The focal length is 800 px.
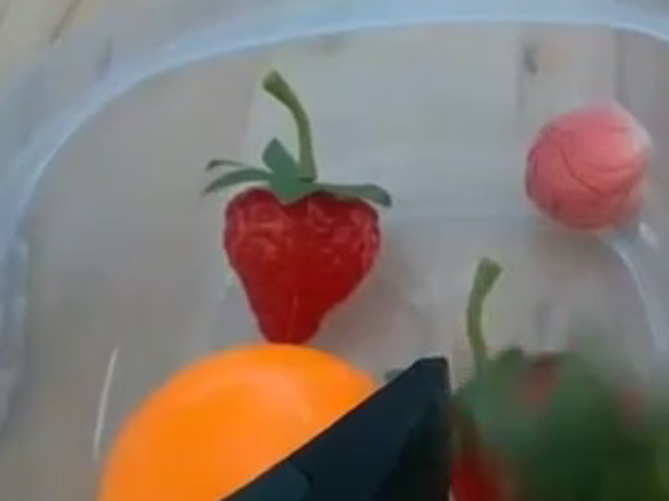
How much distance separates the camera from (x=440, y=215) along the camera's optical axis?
19.4cm

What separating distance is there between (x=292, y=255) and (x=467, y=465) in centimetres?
7.3

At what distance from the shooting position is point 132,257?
0.207m

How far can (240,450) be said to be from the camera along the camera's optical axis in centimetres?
12.5

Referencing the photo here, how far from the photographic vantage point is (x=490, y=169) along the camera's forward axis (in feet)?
0.650

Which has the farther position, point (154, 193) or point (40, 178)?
point (154, 193)

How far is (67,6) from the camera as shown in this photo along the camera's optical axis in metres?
0.253

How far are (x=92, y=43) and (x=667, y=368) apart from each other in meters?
0.177

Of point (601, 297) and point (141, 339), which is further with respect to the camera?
point (141, 339)

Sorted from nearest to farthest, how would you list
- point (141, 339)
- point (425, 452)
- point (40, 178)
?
1. point (425, 452)
2. point (40, 178)
3. point (141, 339)

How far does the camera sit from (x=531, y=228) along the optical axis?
7.38 inches

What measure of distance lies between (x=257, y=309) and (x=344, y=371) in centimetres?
3.7

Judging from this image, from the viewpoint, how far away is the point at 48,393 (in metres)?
0.194

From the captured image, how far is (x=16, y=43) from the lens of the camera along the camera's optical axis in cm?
25.0

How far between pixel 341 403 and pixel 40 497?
3.43 inches

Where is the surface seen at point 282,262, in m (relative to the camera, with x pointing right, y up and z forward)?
(-0.009, -0.002, 0.162)

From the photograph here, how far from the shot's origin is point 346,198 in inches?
6.52

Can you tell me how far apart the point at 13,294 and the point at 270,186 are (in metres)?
0.057

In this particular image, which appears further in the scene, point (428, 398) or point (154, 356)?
point (154, 356)

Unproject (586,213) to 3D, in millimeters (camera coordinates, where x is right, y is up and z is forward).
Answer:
(54, 8, 165)

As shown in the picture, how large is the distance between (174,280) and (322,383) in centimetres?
7.9

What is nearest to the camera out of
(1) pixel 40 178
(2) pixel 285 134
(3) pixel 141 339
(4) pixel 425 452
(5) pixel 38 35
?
(4) pixel 425 452

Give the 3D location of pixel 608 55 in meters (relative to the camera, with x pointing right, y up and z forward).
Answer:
(0.074, 0.053, 0.206)
